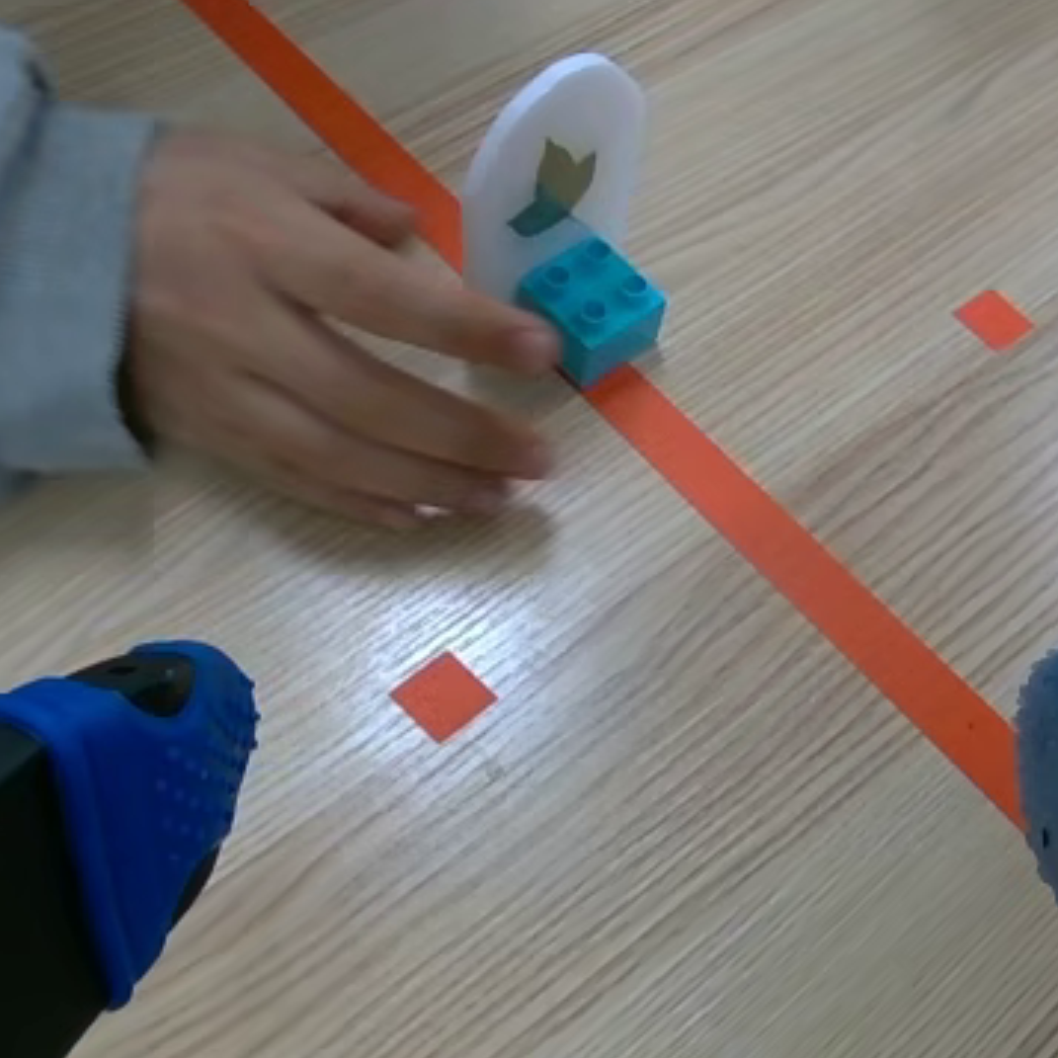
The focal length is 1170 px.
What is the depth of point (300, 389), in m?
0.294
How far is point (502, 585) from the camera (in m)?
0.316
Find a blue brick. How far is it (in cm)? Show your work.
Position in the image: (603, 309)
Opposite edges: (559, 255), (631, 357)
Size in pixels = √((631 − 559)² + (357 − 255)²) = 125 px
Physical size ≈ 3.6 cm
Distance from the camera = focal length × physical size / size in pixels = 1170 × 3.6 / 125 = 33.7 cm
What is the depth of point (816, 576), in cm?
32.0
